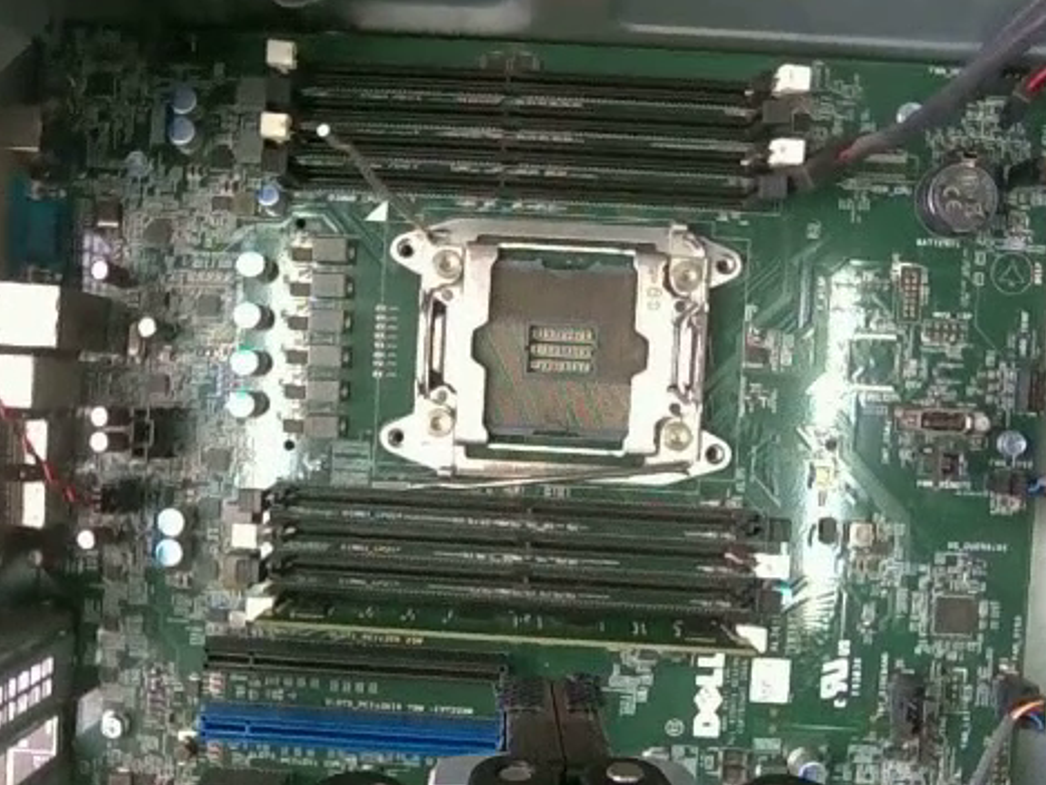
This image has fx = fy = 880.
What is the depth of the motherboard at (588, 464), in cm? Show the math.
True size ≈ 28.6 cm
Endpoints: (77, 455), (1026, 473)
Apparent size = √((1026 − 77)² + (473 − 455)²) = 949 px
Depth = focal length × true size ÷ apparent size = 880 × 28.6 ÷ 949 = 26.5 cm
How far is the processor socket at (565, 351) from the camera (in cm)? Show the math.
True size ≈ 8.5 cm
Endpoints: (418, 346), (706, 356)
Apparent size = √((706 − 418)² + (356 − 346)²) = 288 px
Depth = focal length × true size ÷ apparent size = 880 × 8.5 ÷ 288 = 26.0 cm
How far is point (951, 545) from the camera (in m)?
0.262
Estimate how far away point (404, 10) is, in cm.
26.0
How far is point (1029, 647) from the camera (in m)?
0.278
